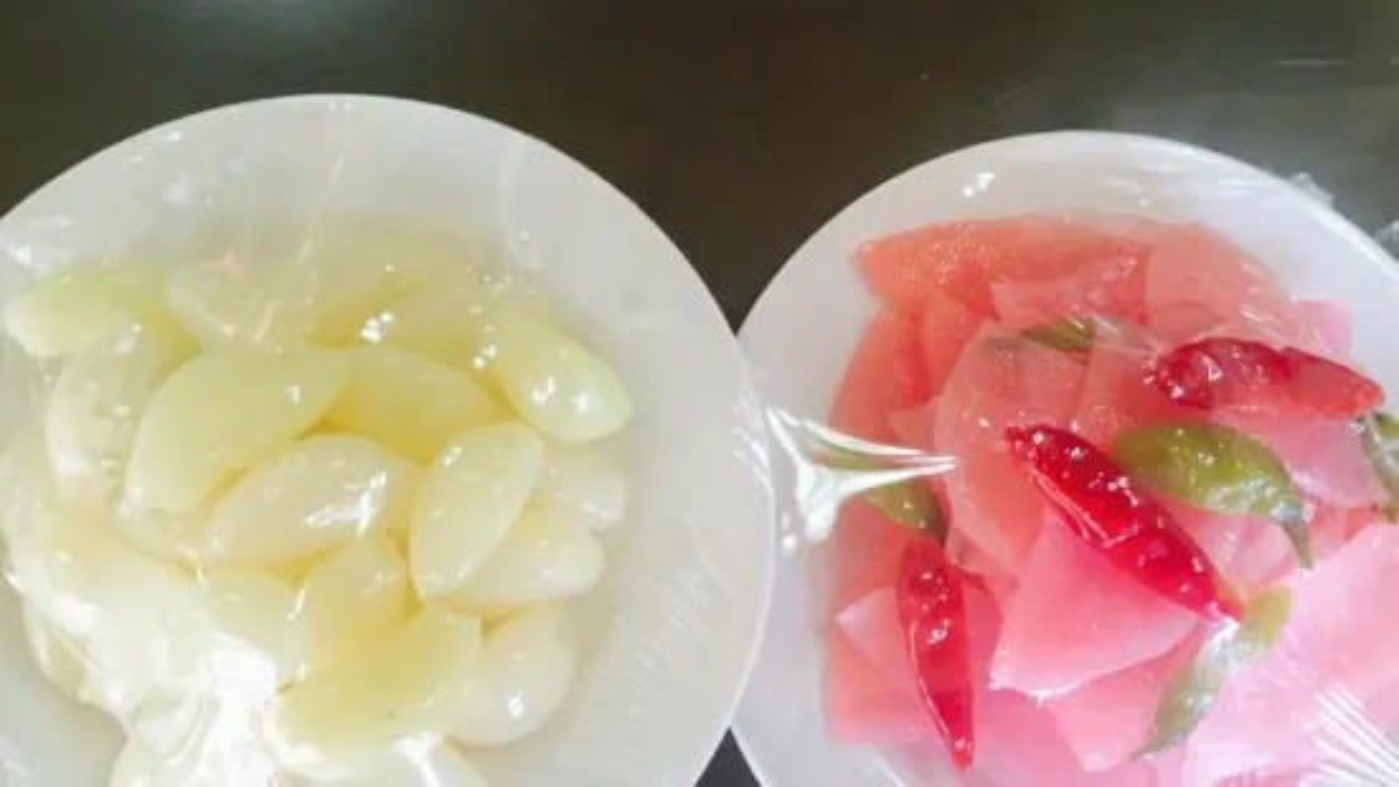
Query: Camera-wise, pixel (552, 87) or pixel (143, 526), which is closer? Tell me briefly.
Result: Pretty sure it's pixel (143, 526).
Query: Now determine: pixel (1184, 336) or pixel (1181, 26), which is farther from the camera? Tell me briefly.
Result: Pixel (1181, 26) lies farther out.
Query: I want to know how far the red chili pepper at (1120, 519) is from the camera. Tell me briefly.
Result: It's 39.1 cm away.
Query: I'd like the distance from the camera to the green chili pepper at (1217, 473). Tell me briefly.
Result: I'd estimate 39.2 cm.
